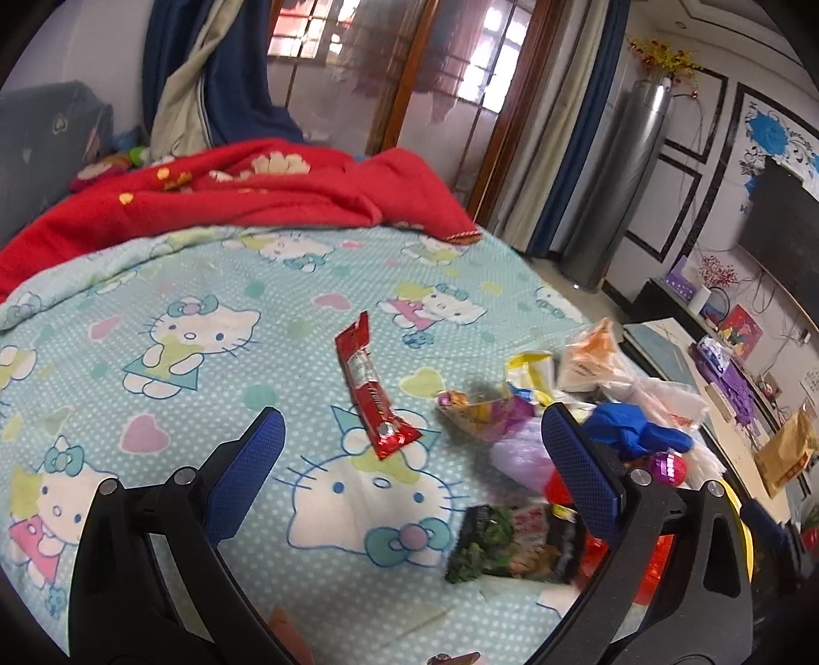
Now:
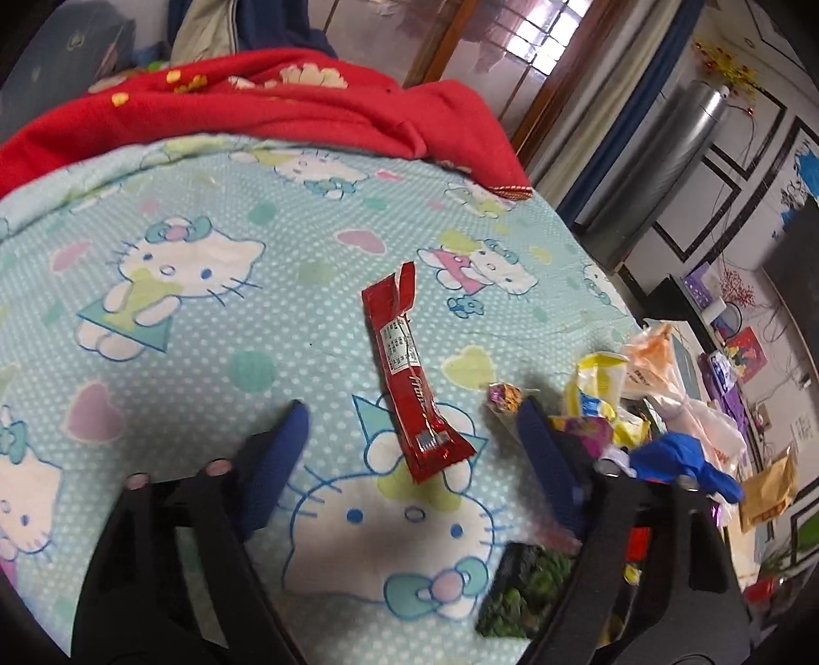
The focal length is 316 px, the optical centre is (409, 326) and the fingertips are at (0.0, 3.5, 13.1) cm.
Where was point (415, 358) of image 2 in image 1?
[373, 376]
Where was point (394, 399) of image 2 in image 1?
[360, 406]
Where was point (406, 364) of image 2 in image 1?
[365, 380]
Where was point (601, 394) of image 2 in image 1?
[536, 386]
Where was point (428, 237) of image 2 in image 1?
[386, 290]
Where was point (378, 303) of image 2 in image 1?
[345, 343]
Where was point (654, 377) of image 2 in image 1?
[598, 366]
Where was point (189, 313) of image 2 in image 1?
[211, 364]
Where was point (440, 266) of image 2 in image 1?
[397, 312]
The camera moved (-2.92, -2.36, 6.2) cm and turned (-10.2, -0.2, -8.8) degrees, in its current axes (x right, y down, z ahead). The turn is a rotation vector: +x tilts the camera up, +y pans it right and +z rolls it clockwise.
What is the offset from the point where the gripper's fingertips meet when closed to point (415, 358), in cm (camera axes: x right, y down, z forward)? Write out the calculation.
In image 1: (373, 376)
Lens distortion: small
Without the rotation = (373, 376) rotated by (10.2, 0.2, 8.8) degrees = (372, 314)
Parallax in y = 314 - 358 = -44 px
Pixels from centre = 314 - 326 = -12 px
Depth = (focal length × move down - pixels from centre × move ahead) / parallax = (316 × (-2.36) - (-12) × 6.2) / (-44) = (-745.76 - (-74.4)) / (-44) = -671.36 / (-44) = 15.3 cm
Right of the camera = (x - centre x) × depth / focal length = (415 - 409) × 15.3 / 316 = 0.3 cm
Down from the camera = (y - centre y) × depth / focal length = (358 - 326) × 15.3 / 316 = 1.5 cm
Offset = (right, down, depth) - fingertips = (0.3, 1.5, 15.3) - (0.0, 3.5, 13.1) = (0.3, -2.0, 2.2) cm
Would the fingertips close on that exact spot? no
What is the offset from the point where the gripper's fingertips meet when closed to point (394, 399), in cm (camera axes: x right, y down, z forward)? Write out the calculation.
In image 1: (360, 406)
Lens distortion: small
Without the rotation = (360, 406) rotated by (10.2, 0.2, 8.8) degrees = (355, 340)
Parallax in y = 340 - 399 = -59 px
Pixels from centre = 340 - 326 = 14 px
Depth = (focal length × move down - pixels from centre × move ahead) / parallax = (316 × (-2.36) - 14 × 6.2) / (-59) = (-745.76 - 86.8) / (-59) = -832.56 / (-59) = 14.1 cm
Right of the camera = (x - centre x) × depth / focal length = (394 - 409) × 14.1 / 316 = -0.7 cm
Down from the camera = (y - centre y) × depth / focal length = (399 - 326) × 14.1 / 316 = 3.3 cm
Offset = (right, down, depth) - fingertips = (-0.7, 3.3, 14.1) - (0.0, 3.5, 13.1) = (-0.7, -0.2, 1.0) cm
Would the fingertips close on that exact spot? maybe
